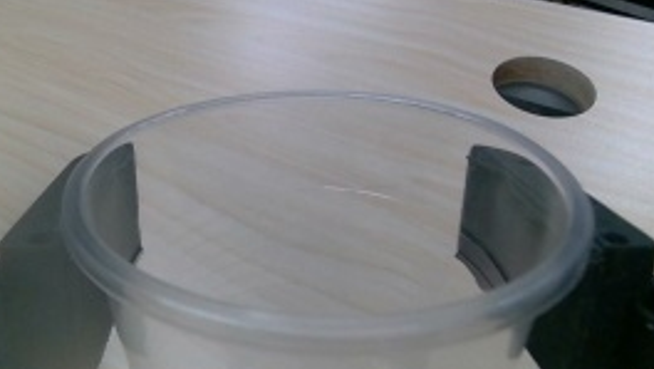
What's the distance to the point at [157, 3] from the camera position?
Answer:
340mm
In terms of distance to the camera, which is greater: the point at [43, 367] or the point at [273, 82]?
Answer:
The point at [273, 82]
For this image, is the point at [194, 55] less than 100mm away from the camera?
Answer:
No
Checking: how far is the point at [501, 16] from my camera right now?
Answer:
331mm
